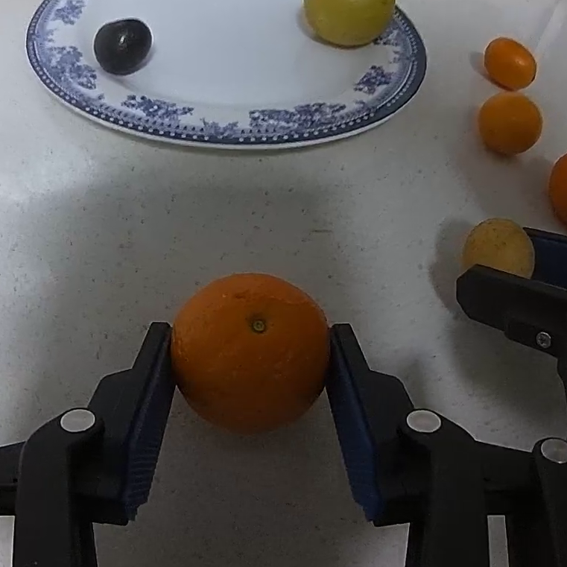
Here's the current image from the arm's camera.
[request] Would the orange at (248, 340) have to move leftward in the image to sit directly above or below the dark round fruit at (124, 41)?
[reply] Yes
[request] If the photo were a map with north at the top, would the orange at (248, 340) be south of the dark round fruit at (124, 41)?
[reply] Yes
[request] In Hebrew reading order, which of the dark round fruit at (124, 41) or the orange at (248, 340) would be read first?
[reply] The orange
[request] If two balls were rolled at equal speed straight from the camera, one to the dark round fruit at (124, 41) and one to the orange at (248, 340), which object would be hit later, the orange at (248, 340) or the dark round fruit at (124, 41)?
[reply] The dark round fruit
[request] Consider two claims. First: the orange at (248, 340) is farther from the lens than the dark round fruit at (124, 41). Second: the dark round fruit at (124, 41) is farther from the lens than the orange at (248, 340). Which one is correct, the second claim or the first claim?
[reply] The second claim
